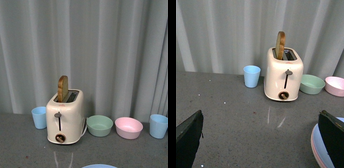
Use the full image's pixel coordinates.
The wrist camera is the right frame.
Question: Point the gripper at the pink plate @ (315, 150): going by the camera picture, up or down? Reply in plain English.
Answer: Direction: down.

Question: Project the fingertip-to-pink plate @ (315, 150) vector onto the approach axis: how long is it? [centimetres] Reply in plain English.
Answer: Roughly 14.1 centimetres.

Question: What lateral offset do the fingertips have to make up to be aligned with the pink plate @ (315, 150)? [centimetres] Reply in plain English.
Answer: 16.0 centimetres to the right.

